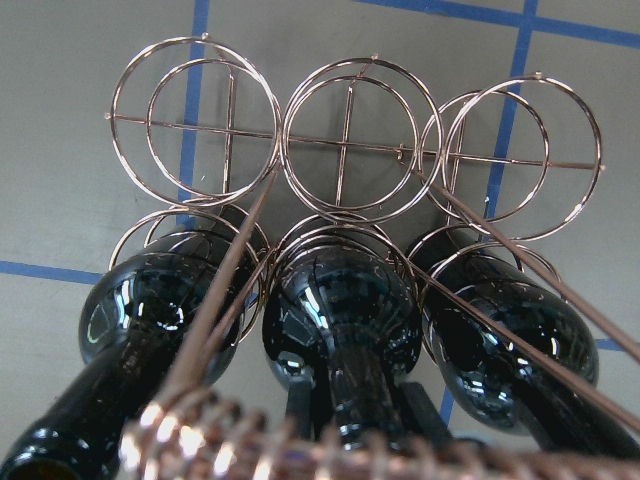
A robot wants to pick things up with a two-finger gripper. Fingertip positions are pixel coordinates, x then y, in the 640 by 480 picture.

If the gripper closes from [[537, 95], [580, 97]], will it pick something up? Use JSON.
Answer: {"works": false, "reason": "finger_hits_object"}

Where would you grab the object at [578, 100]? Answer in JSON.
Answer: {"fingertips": [[542, 112], [575, 80]]}

